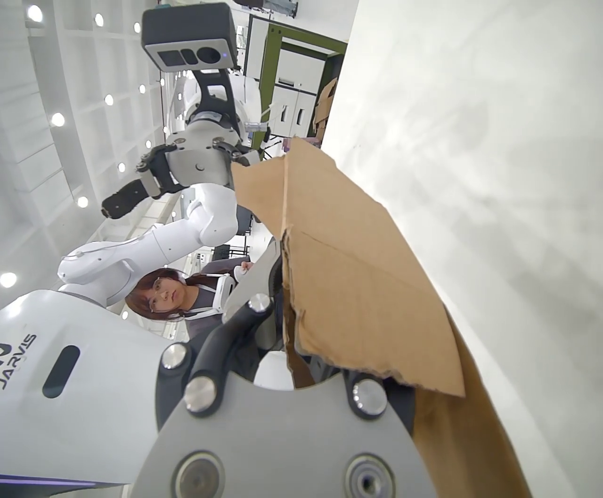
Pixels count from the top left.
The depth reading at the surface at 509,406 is 156mm.
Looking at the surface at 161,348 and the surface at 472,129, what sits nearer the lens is the surface at 472,129.
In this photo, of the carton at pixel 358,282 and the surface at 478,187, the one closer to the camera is the carton at pixel 358,282.
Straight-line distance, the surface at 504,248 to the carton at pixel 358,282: 174mm.
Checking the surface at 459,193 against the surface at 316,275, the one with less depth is the surface at 316,275.
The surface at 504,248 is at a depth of 174mm.
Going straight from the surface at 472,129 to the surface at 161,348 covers 541mm.
